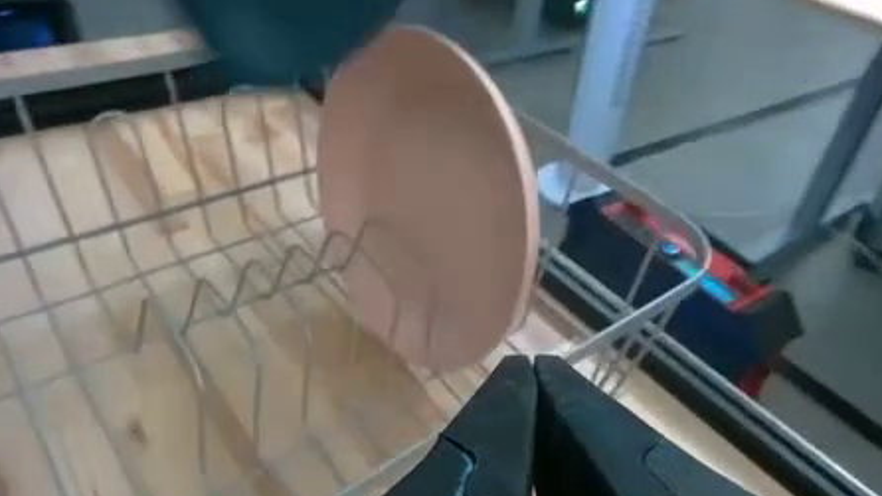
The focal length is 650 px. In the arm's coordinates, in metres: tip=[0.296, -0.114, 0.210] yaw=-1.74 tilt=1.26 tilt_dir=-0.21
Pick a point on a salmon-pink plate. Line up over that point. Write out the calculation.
Salmon-pink plate: at (432, 198)
Where the gripper would land: below the image
Gap right in the image ≈ -0.029 m
Gap up in the image ≈ 0.234 m
Image right, in the arm's axes = (cos(yaw), sin(yaw)) = (cos(-1.74), sin(-1.74)) = (-0.168, -0.986)
Image up, in the arm's axes = (-sin(yaw), cos(yaw)) = (0.986, -0.168)
Move = gap right · image right + gap up · image up = -0.029 · (-0.168, -0.986) + 0.234 · (0.986, -0.168) = (0.236, -0.011) m
New position = tip + move = (0.296, -0.114) + (0.236, -0.011) = (0.532, -0.125) m
Length of the move = √(0.236² + (-0.011)²) = 0.236 m
Already lined up (within 0.02 m)? 0.236 ≥ 0.02, so no
